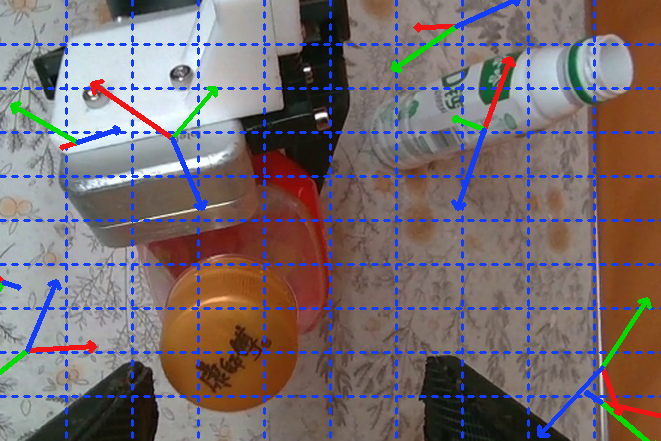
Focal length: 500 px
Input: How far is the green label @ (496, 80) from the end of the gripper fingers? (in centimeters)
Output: 29.7 centimeters
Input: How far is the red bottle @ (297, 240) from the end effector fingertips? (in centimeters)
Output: 5.3 centimeters
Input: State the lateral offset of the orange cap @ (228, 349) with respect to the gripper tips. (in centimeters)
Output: left 1.2 centimeters
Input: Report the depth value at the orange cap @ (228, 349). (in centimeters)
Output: 10.4 centimeters
